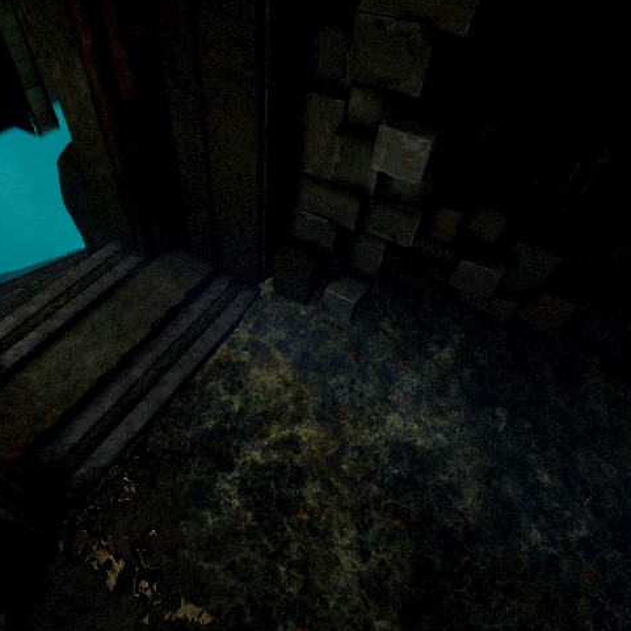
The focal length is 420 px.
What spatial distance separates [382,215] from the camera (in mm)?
3344

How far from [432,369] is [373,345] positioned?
1.85 ft

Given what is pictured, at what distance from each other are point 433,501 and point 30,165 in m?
10.3

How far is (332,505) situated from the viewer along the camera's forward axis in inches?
120

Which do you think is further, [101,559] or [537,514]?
[537,514]

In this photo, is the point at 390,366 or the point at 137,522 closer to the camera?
the point at 137,522

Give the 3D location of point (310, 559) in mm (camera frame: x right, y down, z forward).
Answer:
(-41, 1600, 2828)

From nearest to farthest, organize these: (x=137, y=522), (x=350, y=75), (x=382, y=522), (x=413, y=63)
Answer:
(x=413, y=63) < (x=350, y=75) < (x=137, y=522) < (x=382, y=522)

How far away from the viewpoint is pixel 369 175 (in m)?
3.06

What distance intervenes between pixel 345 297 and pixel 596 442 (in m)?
2.43

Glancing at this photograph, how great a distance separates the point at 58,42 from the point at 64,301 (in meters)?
2.20

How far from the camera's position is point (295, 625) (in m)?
2.60

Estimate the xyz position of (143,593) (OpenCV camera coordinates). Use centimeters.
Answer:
(-106, 171, 259)

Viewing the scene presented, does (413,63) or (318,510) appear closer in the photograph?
(413,63)

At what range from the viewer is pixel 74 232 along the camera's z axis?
7.87 metres

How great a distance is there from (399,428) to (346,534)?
94 centimetres

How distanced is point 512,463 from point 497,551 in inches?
27.9

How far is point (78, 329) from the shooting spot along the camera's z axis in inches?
145

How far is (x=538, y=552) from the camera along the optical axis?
3.09 m

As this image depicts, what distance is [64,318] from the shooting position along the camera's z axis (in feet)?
12.3

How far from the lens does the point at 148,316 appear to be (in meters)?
3.84

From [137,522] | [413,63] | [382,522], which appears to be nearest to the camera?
[413,63]

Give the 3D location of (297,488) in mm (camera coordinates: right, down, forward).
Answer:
(-139, 1257, 3103)
